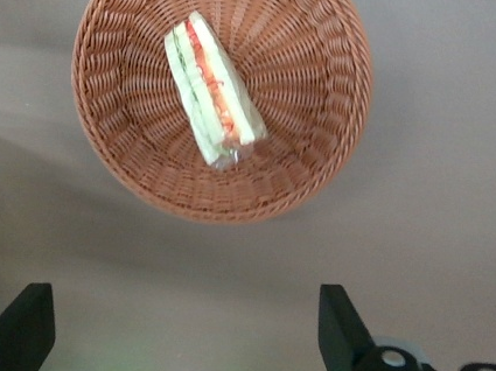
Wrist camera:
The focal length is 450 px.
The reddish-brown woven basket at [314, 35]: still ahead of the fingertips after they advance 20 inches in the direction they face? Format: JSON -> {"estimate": false}
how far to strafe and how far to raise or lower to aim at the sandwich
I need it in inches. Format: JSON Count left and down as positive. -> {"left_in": -0.1, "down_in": -2.4}
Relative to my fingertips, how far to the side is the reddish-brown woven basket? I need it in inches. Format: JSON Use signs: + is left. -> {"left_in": -4.2}
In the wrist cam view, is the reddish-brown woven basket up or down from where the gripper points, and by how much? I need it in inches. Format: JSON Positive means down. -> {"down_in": -4.5}
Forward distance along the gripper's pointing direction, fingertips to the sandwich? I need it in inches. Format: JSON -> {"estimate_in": 10.0}
